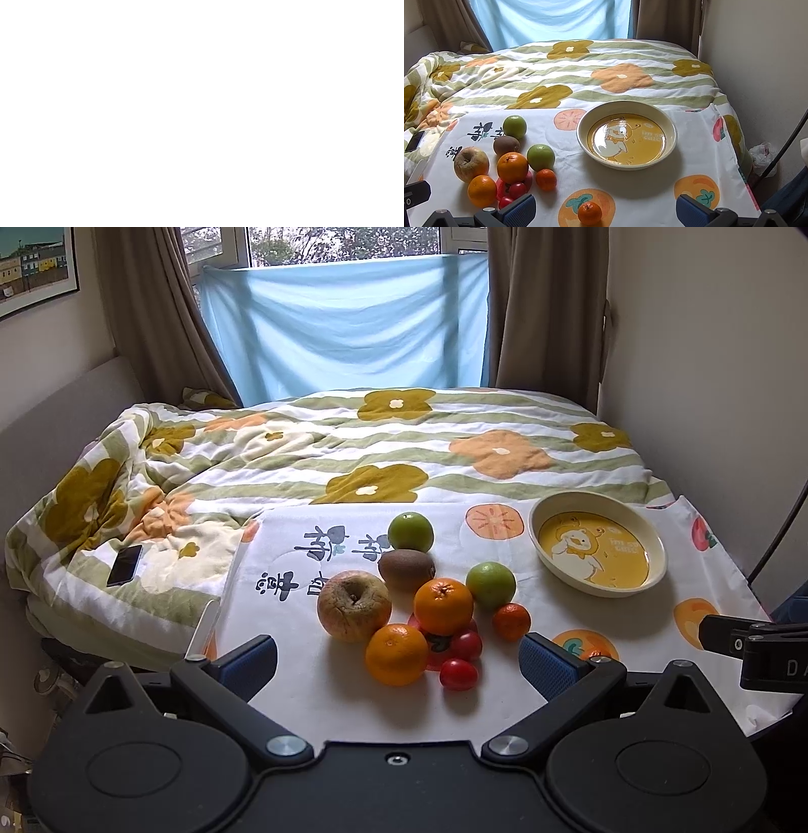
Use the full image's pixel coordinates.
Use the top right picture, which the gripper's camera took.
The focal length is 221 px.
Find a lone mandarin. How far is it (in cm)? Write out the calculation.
Location: (589, 213)
Endpoints: (577, 216), (601, 210)
Apparent size = √((601 - 577)² + (216 - 210)²) = 25 px
Actual size ≈ 3.8 cm
Depth = focal length · actual size / apparent size = 221 · 3.8 / 25 = 33.6 cm
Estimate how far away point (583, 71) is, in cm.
106.4
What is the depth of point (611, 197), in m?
0.366
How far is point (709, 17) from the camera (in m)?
1.164
